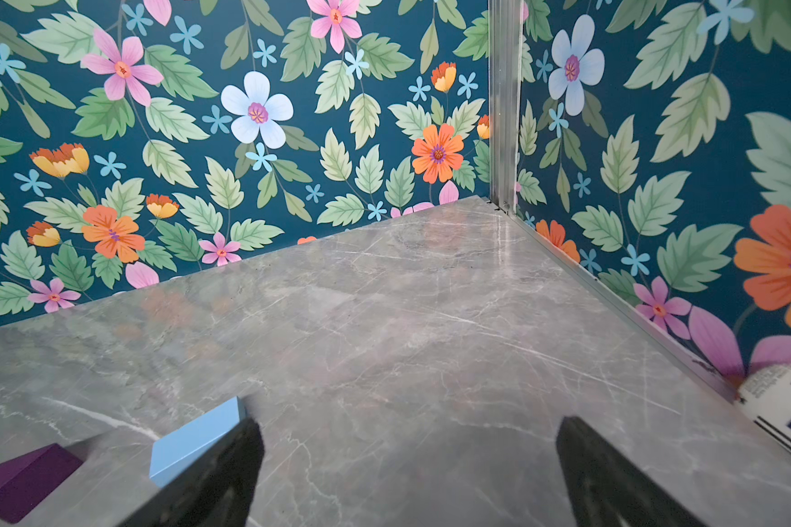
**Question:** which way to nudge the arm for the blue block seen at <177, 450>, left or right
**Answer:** Left.

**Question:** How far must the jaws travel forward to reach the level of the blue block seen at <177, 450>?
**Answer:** 7.9 centimeters.

